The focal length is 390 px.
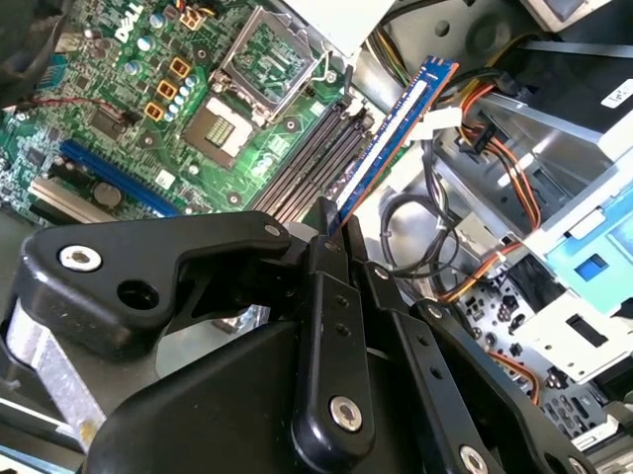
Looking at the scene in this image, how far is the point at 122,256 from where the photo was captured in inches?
2.89

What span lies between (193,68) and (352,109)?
113 millimetres

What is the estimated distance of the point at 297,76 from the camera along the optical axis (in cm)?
25.3

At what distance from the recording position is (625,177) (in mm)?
151

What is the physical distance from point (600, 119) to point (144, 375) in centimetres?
18.4

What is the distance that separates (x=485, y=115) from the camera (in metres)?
0.273

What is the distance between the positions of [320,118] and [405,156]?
0.242 ft

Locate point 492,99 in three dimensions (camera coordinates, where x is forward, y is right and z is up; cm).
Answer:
(23.8, 10.8, 8.4)

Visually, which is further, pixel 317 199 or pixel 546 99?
pixel 546 99

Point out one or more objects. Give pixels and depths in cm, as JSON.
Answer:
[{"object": "ram", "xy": [396, 124], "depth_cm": 14.3}]

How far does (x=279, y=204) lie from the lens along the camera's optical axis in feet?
1.023

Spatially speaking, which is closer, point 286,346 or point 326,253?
point 286,346

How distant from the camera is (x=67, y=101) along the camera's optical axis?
275 millimetres

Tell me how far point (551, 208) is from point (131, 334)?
349 mm

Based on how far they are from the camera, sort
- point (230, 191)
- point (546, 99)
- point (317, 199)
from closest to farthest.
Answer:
point (317, 199)
point (546, 99)
point (230, 191)

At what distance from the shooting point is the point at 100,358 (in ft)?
0.212

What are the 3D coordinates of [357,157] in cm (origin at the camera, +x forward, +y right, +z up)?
(29.7, 3.2, 6.0)

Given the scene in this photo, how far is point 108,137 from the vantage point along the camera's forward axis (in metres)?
0.288
